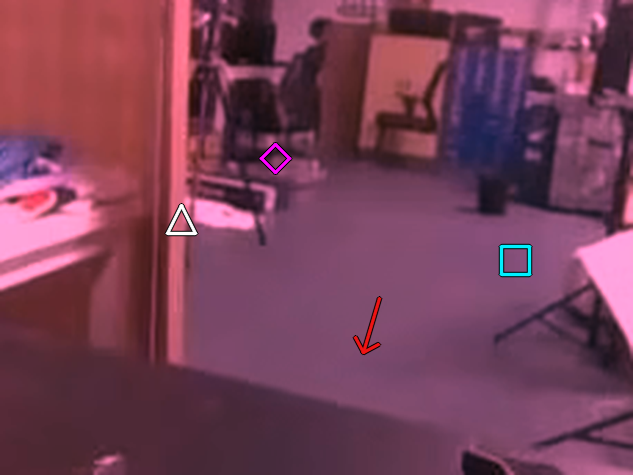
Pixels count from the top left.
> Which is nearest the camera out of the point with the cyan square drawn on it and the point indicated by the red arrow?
point indicated by the red arrow
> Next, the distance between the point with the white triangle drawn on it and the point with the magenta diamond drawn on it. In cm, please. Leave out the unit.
515
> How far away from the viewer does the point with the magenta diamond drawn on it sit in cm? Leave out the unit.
623
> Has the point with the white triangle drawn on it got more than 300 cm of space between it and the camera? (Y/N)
N
